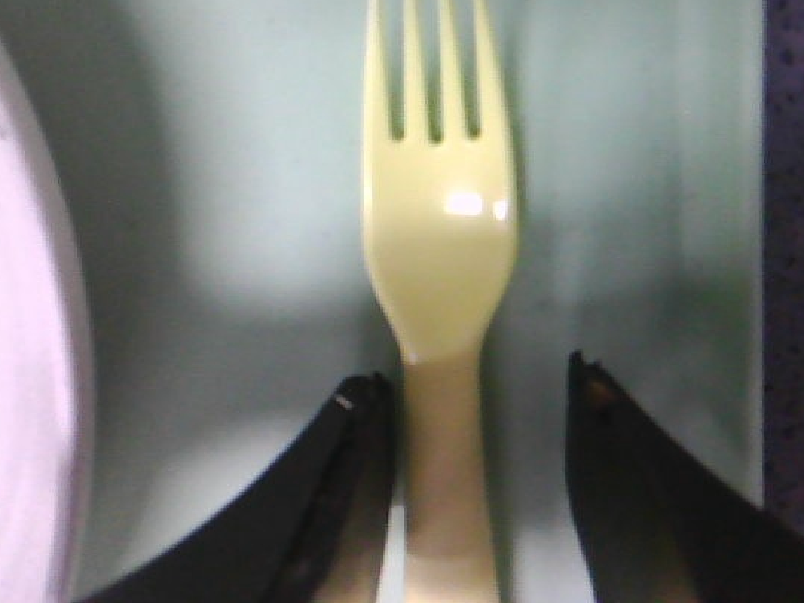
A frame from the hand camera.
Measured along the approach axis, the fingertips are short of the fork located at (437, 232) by 1.2 centimetres.
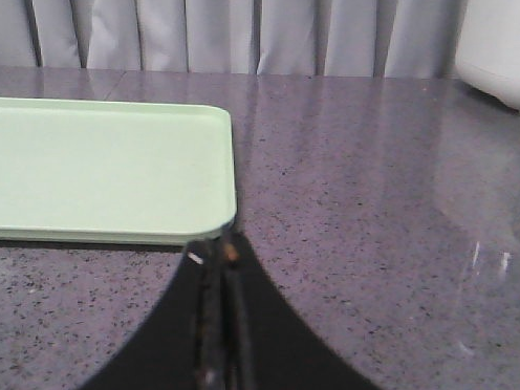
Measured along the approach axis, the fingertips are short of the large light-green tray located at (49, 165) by 28.7 centimetres.
